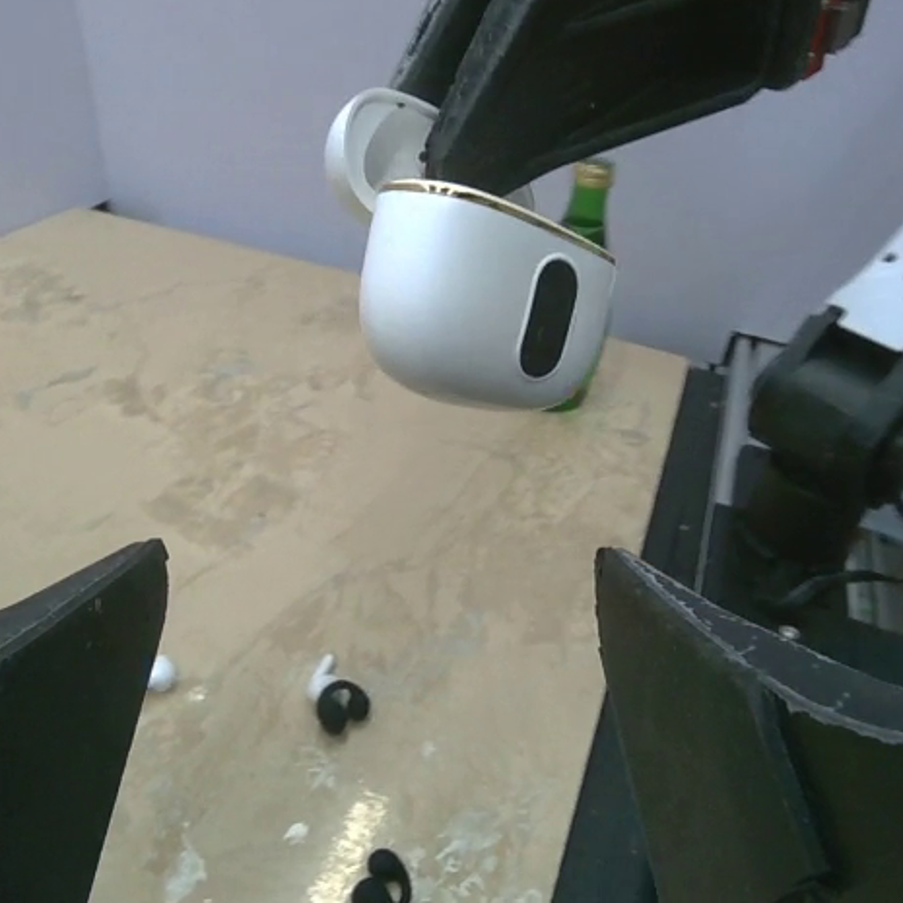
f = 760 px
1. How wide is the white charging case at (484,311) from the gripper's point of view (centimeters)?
3.1 cm
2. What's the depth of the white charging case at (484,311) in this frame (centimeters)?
11.3 cm
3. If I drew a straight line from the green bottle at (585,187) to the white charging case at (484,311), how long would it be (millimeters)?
441 mm
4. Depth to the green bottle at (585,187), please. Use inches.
20.2 in
